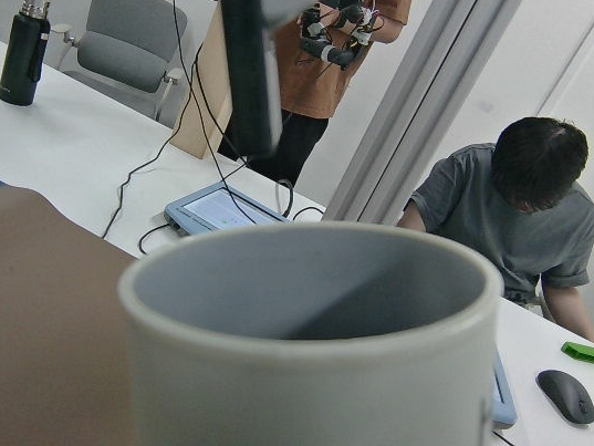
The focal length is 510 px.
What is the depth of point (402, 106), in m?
0.433
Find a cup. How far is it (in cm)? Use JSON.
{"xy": [400, 373], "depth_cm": 10.4}
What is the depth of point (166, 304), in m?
0.155
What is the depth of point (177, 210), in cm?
88.2
